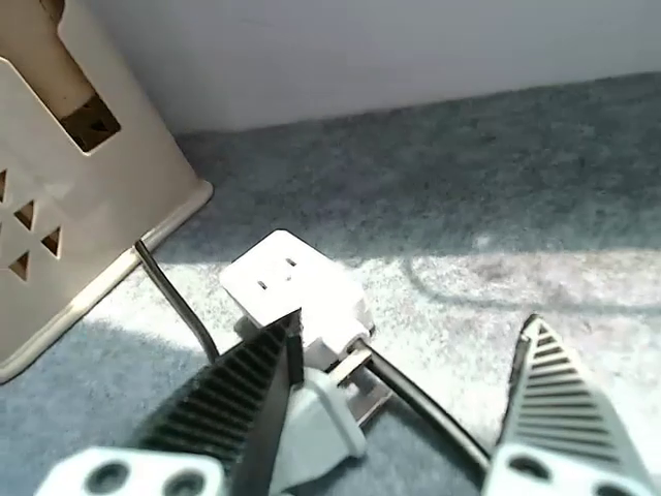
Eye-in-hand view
Prompt: The carpet at (537, 155) from the white outlet socket at (281, 271), distance, in mm? Roughly is fine. Spell it out.
Response: one hundred sixteen millimetres

Prompt: Pick the nearer of the white outlet socket at (281, 271) and the beige perforated basket at (72, 228).
Response: the white outlet socket

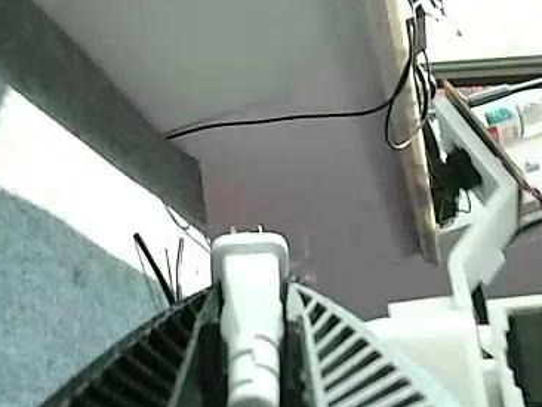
Prompt: The white plug at (248, 318) from the spot at pixel (165, 401), distance, in mm? Roughly is fine. Spell it out.
Response: twenty-four millimetres

Prompt: Pick the nearer of the spot at pixel (182, 6) and the white plug at (248, 318).
Response: the white plug at (248, 318)

